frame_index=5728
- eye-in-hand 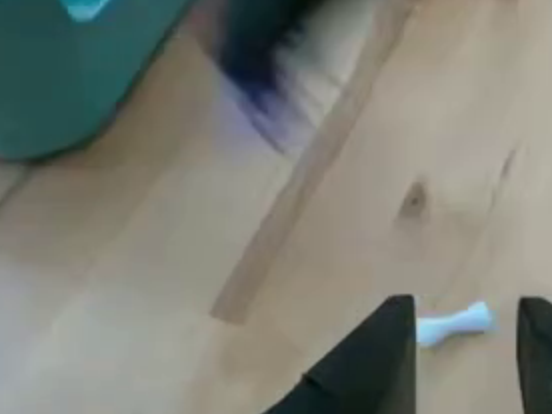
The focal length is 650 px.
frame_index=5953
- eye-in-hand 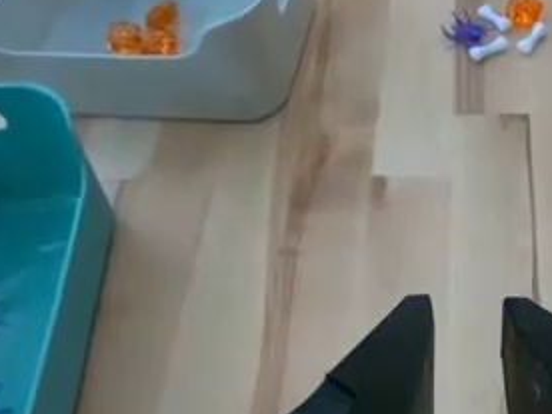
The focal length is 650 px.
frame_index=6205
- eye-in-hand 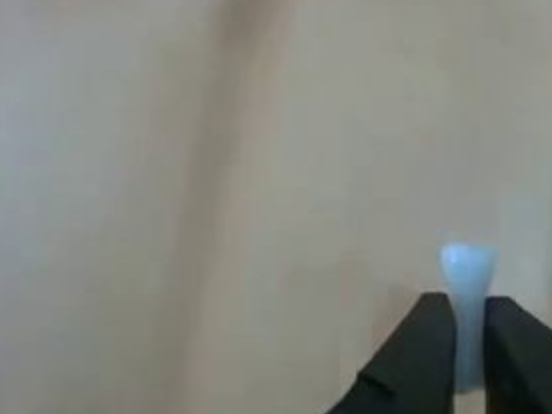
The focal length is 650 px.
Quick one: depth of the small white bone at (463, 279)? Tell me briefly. Depth: 102 mm.
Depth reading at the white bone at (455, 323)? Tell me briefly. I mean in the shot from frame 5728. Roughly 200 mm.
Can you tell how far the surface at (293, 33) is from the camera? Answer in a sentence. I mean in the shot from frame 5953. I'd estimate 389 mm.
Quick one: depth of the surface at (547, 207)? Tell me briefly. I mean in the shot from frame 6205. 170 mm, roughly.
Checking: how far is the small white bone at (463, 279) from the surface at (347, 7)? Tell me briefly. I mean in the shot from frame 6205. Around 120 mm.
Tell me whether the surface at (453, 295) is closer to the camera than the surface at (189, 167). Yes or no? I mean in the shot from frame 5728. Yes.
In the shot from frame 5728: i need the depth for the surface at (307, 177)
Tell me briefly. 246 mm or so.
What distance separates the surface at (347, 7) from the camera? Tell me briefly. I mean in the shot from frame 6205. Estimated at 197 mm.
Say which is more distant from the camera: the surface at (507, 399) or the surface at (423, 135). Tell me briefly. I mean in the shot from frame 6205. The surface at (423, 135), I'd say.
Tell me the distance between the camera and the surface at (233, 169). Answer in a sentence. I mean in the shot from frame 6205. I'd say 193 mm.
